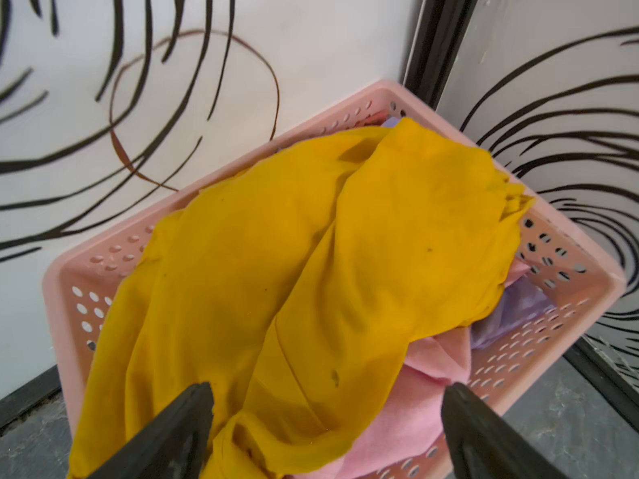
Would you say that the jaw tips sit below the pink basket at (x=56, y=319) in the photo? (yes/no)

yes

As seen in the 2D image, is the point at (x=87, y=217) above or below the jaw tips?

above

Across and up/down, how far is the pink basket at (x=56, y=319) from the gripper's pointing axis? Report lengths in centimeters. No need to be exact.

left: 18 centimeters, down: 4 centimeters

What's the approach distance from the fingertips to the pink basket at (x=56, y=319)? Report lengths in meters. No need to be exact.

0.08 meters

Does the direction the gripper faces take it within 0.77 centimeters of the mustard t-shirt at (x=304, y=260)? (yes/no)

no

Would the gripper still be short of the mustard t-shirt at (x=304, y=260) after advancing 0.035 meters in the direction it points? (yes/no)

yes

